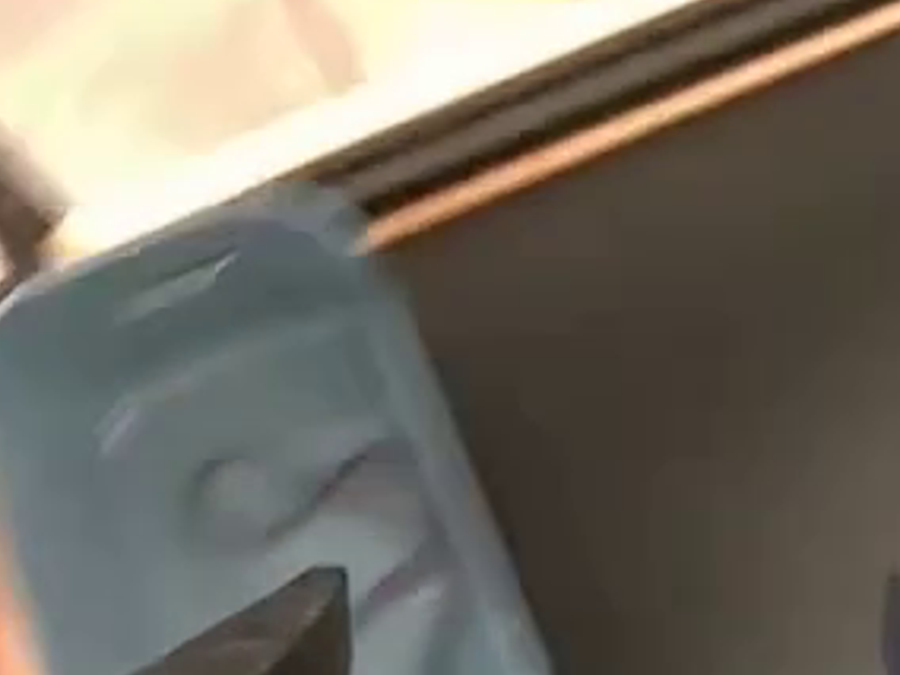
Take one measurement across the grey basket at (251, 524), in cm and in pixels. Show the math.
Actual span ≈ 11.9 cm
Edges: (40, 648), (465, 457)
Span in the image = √((465 − 40)² + (648 − 457)²) = 466 px
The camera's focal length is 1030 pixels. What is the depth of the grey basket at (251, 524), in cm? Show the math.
Depth = focal length × actual span ÷ span in the image = 1030 × 11.9 ÷ 466 = 26.3 cm
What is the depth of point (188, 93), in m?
1.255
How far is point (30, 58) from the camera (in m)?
1.280
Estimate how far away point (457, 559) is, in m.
0.285
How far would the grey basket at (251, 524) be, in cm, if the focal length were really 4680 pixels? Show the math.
Depth = focal length × actual span ÷ span in the image = 4680 × 11.9 ÷ 466 = 119.5 cm
